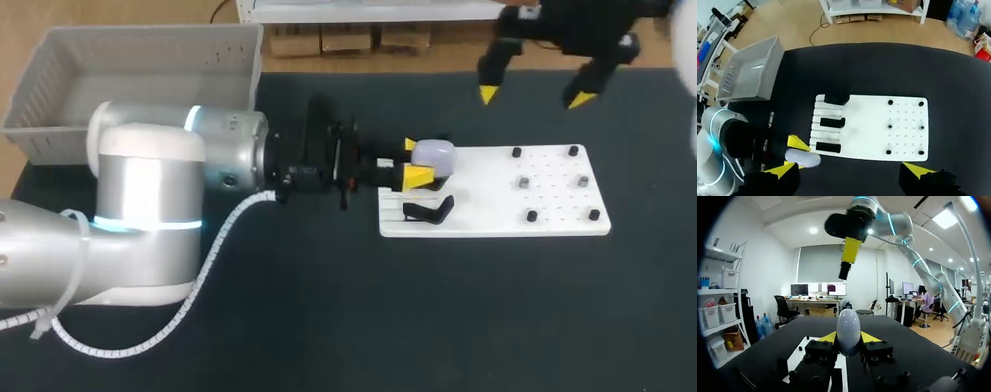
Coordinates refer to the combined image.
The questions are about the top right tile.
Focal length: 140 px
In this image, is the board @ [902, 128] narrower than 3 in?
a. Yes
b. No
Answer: b. No
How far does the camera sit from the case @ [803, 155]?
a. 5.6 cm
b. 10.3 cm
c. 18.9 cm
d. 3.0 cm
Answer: c. 18.9 cm
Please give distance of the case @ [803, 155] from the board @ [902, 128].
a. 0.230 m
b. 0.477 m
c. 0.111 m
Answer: a. 0.230 m
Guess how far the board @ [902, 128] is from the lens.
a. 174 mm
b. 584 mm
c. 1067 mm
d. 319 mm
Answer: d. 319 mm
